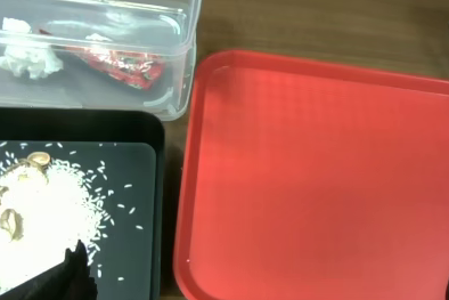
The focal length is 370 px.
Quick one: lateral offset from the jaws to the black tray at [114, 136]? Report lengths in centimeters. left by 15.3 centimeters
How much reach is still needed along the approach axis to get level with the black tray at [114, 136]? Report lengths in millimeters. roughly 257 millimeters
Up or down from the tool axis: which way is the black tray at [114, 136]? down
